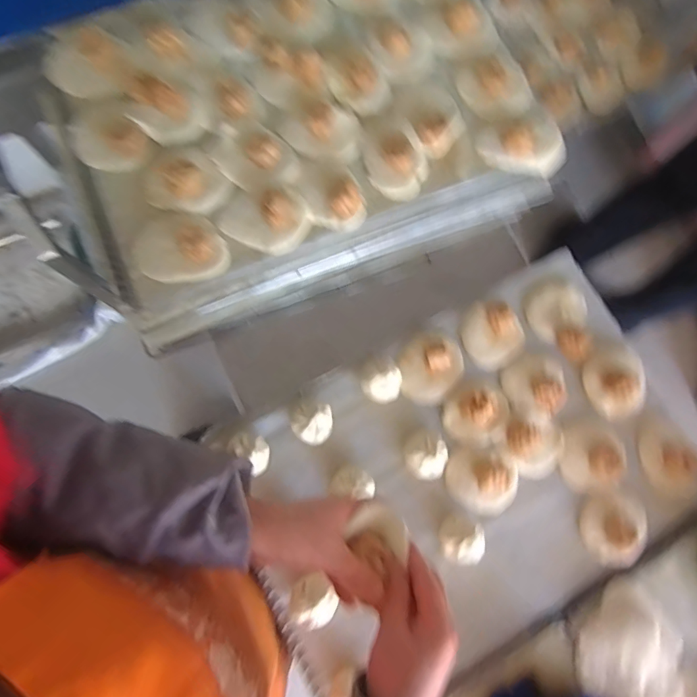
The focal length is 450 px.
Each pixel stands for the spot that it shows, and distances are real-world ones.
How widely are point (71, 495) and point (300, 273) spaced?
0.374m

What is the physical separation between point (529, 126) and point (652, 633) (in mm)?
661

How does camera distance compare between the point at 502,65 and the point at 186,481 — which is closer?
the point at 186,481

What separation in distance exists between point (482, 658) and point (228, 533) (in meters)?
0.417

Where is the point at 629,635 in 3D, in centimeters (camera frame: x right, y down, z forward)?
(34.6, 35.3, 55.9)

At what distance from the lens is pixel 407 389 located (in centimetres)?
61.9

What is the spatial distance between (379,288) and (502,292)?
0.182 metres

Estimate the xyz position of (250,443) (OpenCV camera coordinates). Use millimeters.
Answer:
(-121, 118, 564)

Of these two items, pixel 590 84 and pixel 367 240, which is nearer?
pixel 367 240

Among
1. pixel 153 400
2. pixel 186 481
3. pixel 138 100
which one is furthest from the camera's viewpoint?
pixel 153 400

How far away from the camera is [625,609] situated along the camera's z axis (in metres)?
0.568

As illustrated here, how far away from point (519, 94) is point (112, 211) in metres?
0.568

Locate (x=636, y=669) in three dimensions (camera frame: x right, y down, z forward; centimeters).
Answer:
(34.9, 38.9, 54.9)

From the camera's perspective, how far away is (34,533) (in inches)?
12.47

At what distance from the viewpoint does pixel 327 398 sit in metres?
0.617

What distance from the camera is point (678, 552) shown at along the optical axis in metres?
0.593

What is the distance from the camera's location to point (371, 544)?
402 millimetres

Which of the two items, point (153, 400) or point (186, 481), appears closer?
point (186, 481)

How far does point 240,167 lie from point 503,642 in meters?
0.687

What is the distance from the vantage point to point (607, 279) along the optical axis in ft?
4.414

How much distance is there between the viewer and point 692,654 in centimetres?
58.3

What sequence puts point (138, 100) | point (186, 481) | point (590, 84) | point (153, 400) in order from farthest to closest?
point (153, 400), point (590, 84), point (138, 100), point (186, 481)

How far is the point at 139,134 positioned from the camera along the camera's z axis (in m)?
0.558
